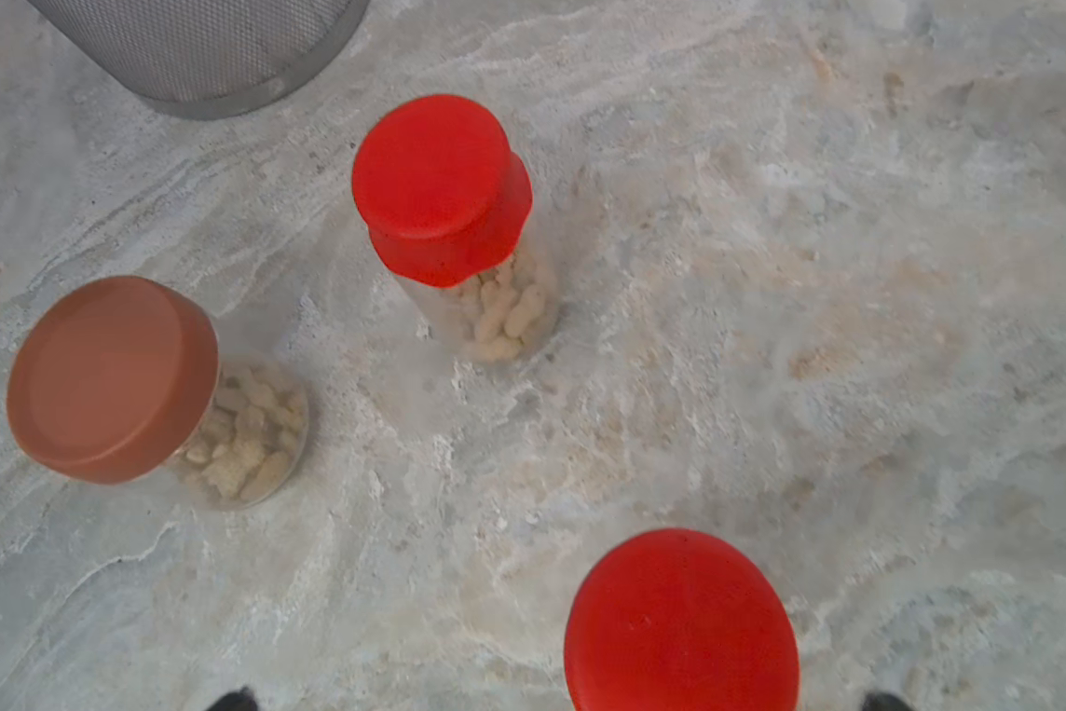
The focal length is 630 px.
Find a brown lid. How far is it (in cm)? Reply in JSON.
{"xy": [113, 374], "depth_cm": 26.2}
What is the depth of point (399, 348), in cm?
37.0
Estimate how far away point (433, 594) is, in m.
0.320
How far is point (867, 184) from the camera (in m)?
0.361
